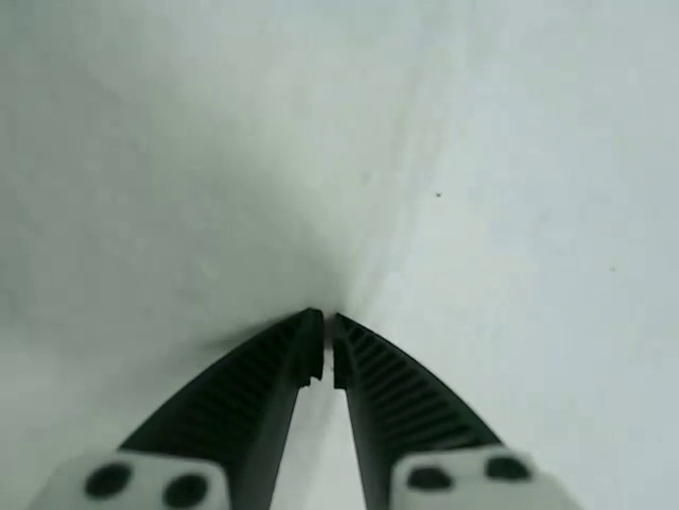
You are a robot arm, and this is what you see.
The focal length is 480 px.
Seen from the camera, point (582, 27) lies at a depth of 0.135 metres.
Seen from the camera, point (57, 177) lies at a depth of 0.116 metres.
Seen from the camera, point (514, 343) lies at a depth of 0.160 metres.
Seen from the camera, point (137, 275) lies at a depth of 0.126 metres.
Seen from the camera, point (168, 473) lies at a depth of 0.074 metres.
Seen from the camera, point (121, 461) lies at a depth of 0.076 metres.
